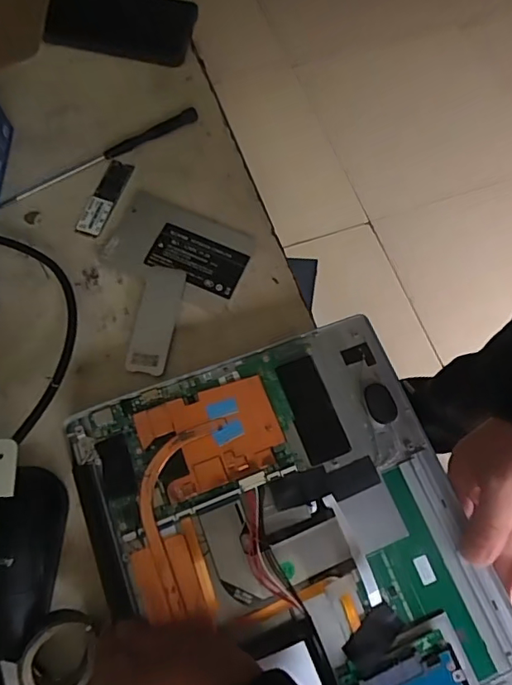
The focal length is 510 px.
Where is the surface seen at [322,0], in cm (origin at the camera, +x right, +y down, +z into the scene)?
(19.6, -100.8, 149.9)

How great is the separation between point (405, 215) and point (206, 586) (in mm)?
1254

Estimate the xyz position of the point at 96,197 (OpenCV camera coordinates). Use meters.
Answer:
(-0.133, -0.121, 0.429)

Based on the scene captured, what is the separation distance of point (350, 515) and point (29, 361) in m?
0.256

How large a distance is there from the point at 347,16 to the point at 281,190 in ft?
2.352

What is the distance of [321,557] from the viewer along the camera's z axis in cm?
32.1

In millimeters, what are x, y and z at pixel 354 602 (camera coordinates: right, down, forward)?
(61, 161, 315)

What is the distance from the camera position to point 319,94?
1.618 meters

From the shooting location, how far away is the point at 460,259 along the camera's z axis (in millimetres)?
1404

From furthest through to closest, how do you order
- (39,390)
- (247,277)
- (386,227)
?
(386,227) > (247,277) > (39,390)

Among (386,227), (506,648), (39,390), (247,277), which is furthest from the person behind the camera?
(386,227)

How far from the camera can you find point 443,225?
1.397 metres

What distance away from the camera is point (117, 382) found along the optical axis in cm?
37.6

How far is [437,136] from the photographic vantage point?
173.3 cm

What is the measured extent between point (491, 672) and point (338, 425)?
173 mm

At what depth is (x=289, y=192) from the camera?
136.1cm

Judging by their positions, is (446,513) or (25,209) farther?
(25,209)

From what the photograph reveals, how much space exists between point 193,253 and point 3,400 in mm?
179

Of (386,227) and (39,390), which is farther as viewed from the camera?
(386,227)

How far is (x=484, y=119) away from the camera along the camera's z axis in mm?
1812

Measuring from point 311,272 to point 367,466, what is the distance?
681 millimetres

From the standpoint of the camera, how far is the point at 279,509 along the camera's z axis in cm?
33.0

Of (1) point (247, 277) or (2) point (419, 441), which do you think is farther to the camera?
(1) point (247, 277)
